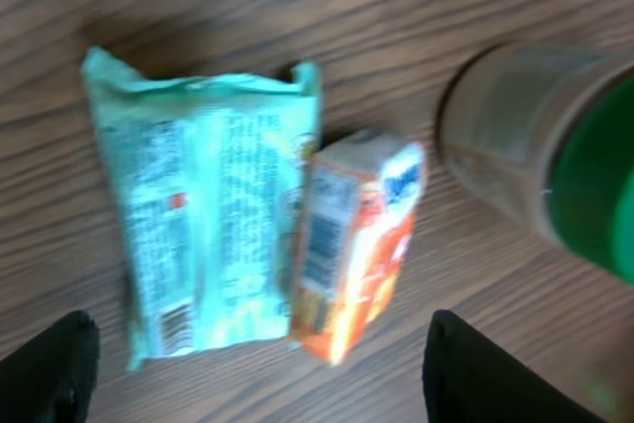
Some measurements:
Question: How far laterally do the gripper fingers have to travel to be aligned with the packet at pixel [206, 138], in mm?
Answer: 15 mm left

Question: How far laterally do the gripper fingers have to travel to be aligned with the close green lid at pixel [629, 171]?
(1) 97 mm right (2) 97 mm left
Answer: (1)

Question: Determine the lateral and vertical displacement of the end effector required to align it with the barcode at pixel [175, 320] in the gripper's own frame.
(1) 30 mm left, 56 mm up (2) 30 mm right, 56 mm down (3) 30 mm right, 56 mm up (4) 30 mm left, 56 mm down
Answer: (4)

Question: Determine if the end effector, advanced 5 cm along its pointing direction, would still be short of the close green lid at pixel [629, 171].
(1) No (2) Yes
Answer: (1)

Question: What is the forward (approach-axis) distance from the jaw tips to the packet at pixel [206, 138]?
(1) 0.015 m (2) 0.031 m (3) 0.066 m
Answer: (3)

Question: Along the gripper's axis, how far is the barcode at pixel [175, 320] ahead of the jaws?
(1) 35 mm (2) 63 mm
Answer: (2)

